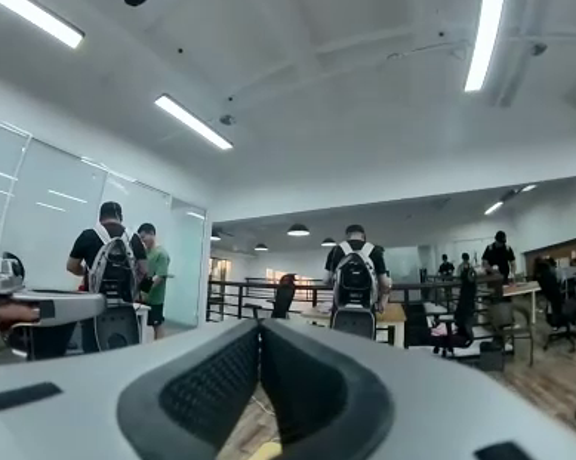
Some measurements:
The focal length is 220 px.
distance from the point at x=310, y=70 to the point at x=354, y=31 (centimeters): 77
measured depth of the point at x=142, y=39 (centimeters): 174
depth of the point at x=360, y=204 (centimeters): 324
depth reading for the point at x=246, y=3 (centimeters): 163
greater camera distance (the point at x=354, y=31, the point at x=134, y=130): point at x=134, y=130
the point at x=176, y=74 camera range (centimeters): 237
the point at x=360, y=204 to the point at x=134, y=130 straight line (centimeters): 374
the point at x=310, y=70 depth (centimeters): 258
